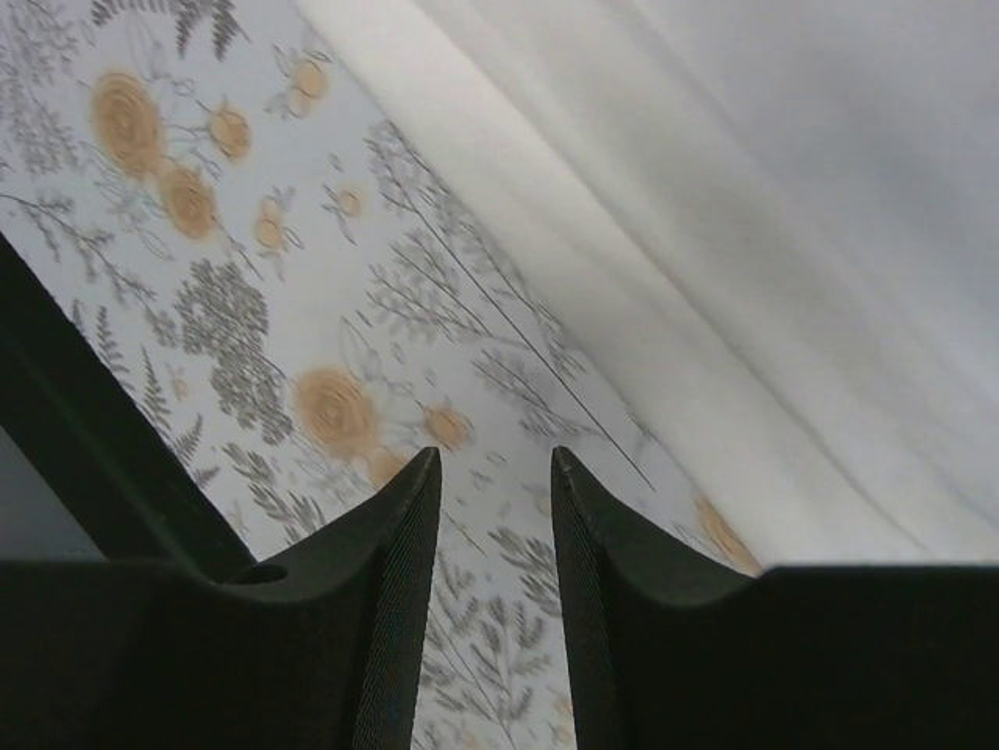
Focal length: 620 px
I need to move sideways to line up with the white fabric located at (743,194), and the move is 68 mm right.
The floral cloth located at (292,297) lies to the gripper's left.
Along the gripper's pointing direction, the floral cloth lies ahead of the fingertips by 103 mm.
